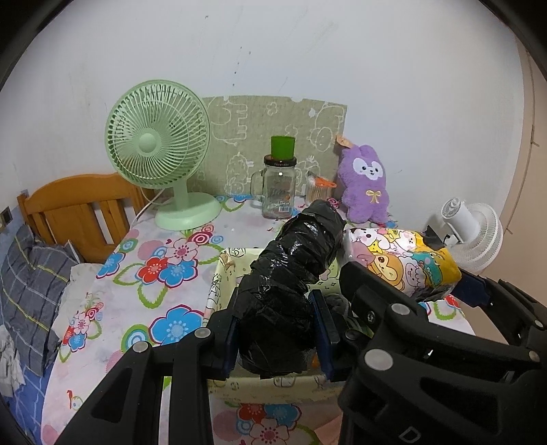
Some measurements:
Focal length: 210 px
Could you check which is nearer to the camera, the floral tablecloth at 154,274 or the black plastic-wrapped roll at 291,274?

The black plastic-wrapped roll

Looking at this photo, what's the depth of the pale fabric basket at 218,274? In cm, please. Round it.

21 centimetres

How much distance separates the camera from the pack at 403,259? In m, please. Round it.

0.10 metres

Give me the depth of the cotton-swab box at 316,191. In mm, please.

524 millimetres

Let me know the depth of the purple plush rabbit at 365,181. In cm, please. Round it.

47 centimetres

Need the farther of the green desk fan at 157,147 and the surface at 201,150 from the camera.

The surface at 201,150

